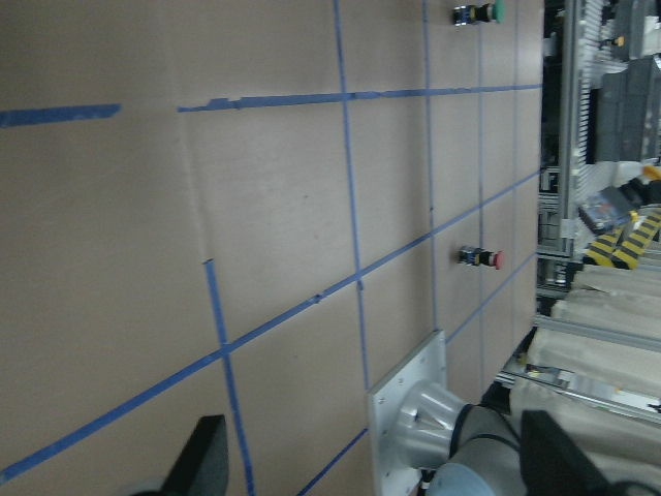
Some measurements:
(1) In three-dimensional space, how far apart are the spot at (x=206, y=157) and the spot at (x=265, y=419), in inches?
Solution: 11.0
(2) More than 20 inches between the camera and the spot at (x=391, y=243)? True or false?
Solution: True
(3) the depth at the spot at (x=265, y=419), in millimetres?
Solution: 510
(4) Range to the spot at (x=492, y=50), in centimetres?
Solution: 78.3
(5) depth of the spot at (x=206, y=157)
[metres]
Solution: 0.412
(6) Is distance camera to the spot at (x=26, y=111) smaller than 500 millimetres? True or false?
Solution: True
